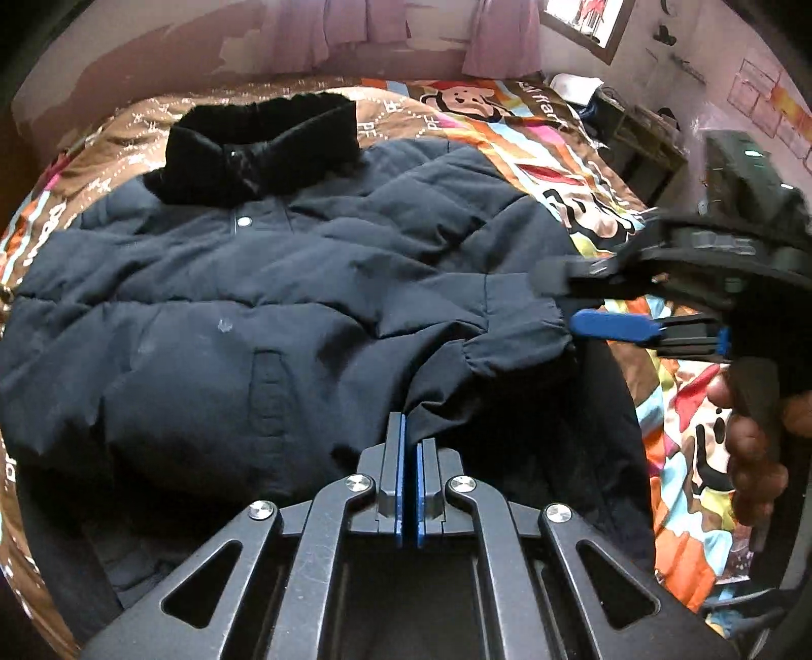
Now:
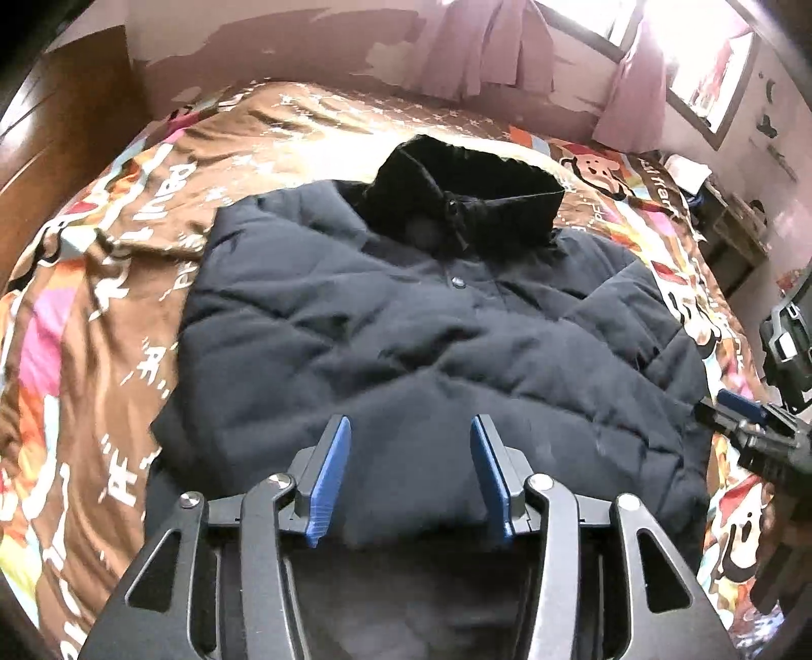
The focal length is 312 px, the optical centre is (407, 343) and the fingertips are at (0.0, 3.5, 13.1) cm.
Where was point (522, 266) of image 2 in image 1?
[314, 187]
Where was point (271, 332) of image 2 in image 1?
[44, 315]
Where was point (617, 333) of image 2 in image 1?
[408, 211]
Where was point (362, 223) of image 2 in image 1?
[153, 201]
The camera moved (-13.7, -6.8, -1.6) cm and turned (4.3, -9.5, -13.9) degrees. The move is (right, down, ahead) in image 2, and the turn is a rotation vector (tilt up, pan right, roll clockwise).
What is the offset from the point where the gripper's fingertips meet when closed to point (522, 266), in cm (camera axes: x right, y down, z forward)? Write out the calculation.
In image 1: (314, 187)
Lens distortion: too large to triangulate
Estimated depth ≈ 32.6 cm
Right of the camera ≈ 12.9 cm
Down from the camera ≈ -8.5 cm
From the fingertips = (right, down, depth) - fingertips = (12.9, -8.5, 32.6) - (0.0, 3.5, 13.1) = (12.9, -12.0, 19.5) cm
Between the fingers? no
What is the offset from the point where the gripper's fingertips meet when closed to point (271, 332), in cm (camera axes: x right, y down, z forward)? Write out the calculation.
In image 1: (44, 315)
Lens distortion: too large to triangulate
Estimated depth ≈ 16.3 cm
Right of the camera ≈ -7.6 cm
Down from the camera ≈ -0.6 cm
From the fingertips = (right, down, depth) - fingertips = (-7.6, -0.6, 16.3) - (0.0, 3.5, 13.1) = (-7.6, -4.1, 3.2) cm
Between the fingers? no
